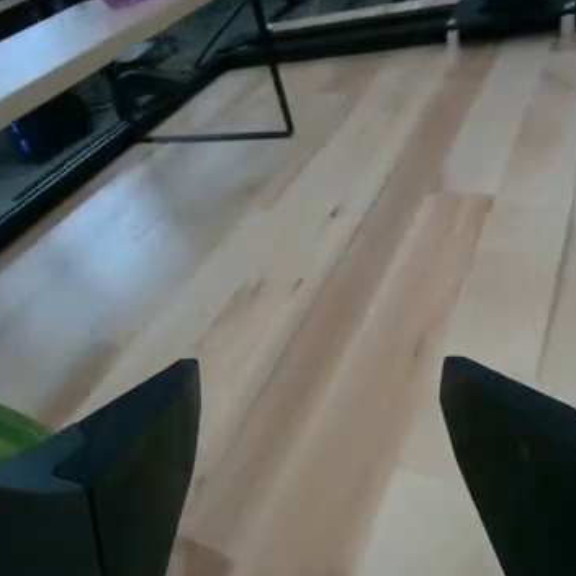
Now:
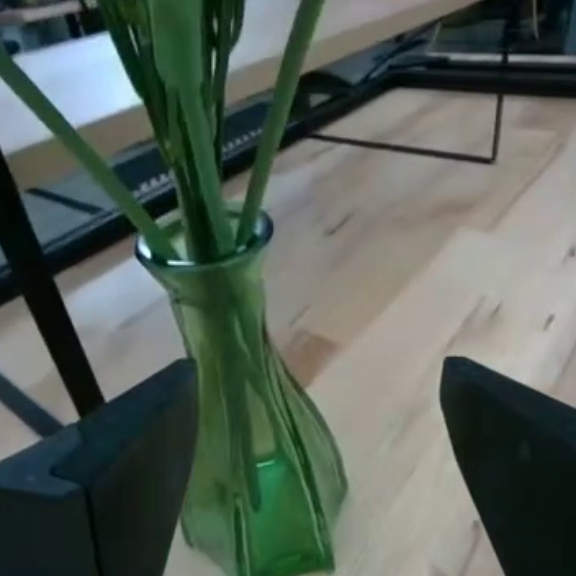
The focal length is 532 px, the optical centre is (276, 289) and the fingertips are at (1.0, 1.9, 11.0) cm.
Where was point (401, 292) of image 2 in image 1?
[185, 284]
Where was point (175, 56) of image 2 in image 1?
out of view
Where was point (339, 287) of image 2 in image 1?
[135, 291]
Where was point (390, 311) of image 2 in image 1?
[171, 305]
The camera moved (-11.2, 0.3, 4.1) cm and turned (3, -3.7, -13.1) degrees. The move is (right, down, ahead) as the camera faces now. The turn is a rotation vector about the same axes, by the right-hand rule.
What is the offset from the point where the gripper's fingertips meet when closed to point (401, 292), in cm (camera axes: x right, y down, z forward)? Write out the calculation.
Same point in image 1: (185, 284)
Lens distortion: small
Without the rotation = (185, 284) rotated by (-3, 3.7, 13.1) degrees = (220, 295)
Disparity in x = 220 − 401 = -181 px
Pixels from centre = 220 − 276 = -56 px
Depth = (focal length × move right − pixels from centre × move ahead) ÷ disparity = (532 × (-11.2) − (-56) × 4.1) ÷ (-181) = (-5958.4 − (-229.6)) ÷ (-181) = -5728.8 ÷ (-181) = 31.7 cm
Right of the camera = (x − centre x) × depth ÷ focal length = (401 − 276) × 31.7 ÷ 532 = 7.4 cm
Down from the camera = (y − centre y) × depth ÷ focal length = (292 − 289) × 31.7 ÷ 532 = 0.2 cm
Offset = (right, down, depth) − fingertips = (7.4, 0.2, 31.7) − (1.0, 1.9, 11.0) = (6.4, -1.7, 20.7) cm
Between the fingers? no
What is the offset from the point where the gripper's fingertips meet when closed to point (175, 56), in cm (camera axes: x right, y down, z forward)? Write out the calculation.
Same point in image 1: out of view, so can't triangulate
Estimated depth ≈ 9.3 cm
Right of the camera = (x − centre x) × depth ÷ focal length = (175 − 276) × 9.3 ÷ 532 = -1.8 cm
Down from the camera = (y − centre y) × depth ÷ focal length = (56 − 289) × 9.3 ÷ 532 = -4.1 cm
Offset = (right, down, depth) − fingertips = (-1.8, -4.1, 9.3) − (1.0, 1.9, 11.0) = (-2.8, -6.0, -1.7) cm
Between the fingers? no
